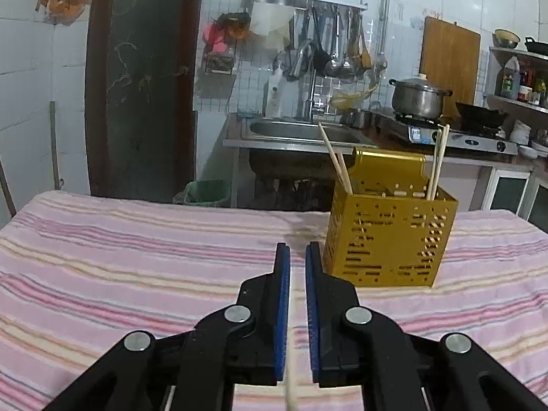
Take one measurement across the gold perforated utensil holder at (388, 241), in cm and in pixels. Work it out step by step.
True size ≈ 18.9 cm
Edges: (374, 287), (407, 152)
Apparent size = √((407 − 374)² + (287 − 152)²) = 139 px
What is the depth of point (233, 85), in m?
1.558
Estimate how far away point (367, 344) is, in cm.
6.7
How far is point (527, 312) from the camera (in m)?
0.329
